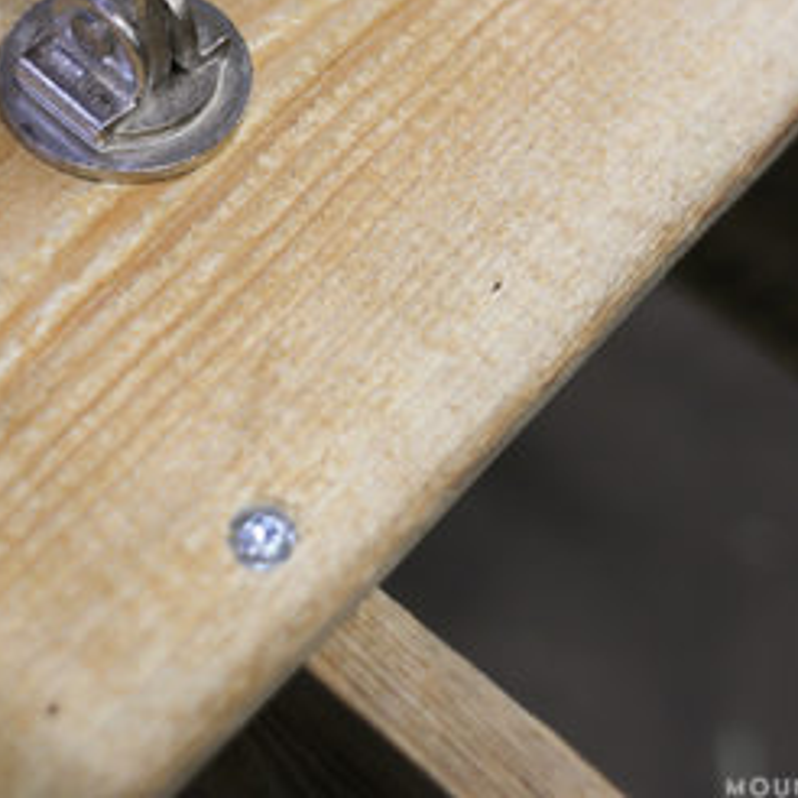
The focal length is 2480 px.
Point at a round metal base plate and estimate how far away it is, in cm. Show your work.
Location: (121, 141)
Edges: (1, 111), (244, 102)
Size in pixels = sqrt((244 - 1)^2 + (111 - 102)^2) = 243 px
Real size: about 3.7 cm
Depth = focal length * real size / size in pixels = 2480 * 3.7 / 243 = 37.8 cm
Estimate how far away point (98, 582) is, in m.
0.34
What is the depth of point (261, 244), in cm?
37.0
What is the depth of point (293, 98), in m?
0.39
